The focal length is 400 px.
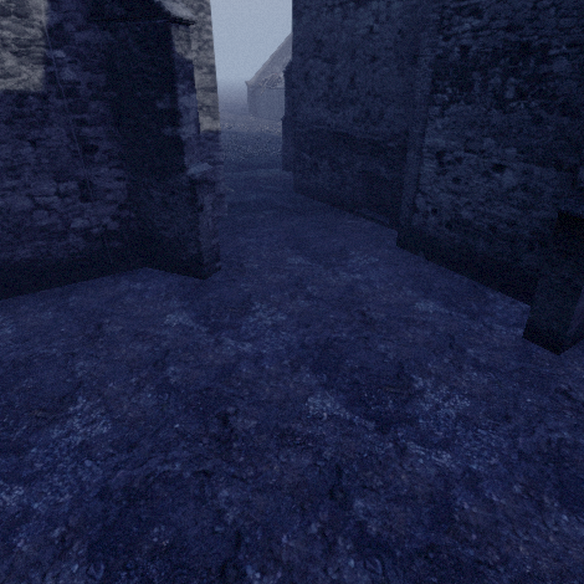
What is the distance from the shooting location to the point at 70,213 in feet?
26.2

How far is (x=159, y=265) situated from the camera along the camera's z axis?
29.6ft

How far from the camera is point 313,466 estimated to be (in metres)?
4.59

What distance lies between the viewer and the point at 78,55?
6.99 m

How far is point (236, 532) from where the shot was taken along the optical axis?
398 cm

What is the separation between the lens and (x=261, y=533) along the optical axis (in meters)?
3.96

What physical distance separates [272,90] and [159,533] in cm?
4007

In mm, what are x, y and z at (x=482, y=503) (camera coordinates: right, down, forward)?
(1993, 2196, 4157)

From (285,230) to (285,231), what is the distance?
10 cm

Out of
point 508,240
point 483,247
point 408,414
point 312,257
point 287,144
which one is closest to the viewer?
point 408,414

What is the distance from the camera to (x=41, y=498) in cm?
434

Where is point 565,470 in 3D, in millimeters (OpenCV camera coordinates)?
(3104, 2006, 4465)

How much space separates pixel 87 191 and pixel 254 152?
14.0m

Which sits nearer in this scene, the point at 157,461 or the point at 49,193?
the point at 157,461

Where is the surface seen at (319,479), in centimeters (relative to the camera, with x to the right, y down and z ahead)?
(32, 205, 445)

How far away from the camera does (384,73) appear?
387 inches

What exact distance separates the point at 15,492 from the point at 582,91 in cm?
917

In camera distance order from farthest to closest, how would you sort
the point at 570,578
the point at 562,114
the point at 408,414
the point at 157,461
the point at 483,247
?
the point at 483,247 → the point at 562,114 → the point at 408,414 → the point at 157,461 → the point at 570,578

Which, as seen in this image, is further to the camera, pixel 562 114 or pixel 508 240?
pixel 508 240

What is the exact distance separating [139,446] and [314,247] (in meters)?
6.53

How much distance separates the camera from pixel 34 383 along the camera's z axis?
5.90m

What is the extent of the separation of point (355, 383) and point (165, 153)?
5.48m

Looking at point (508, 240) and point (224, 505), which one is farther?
point (508, 240)
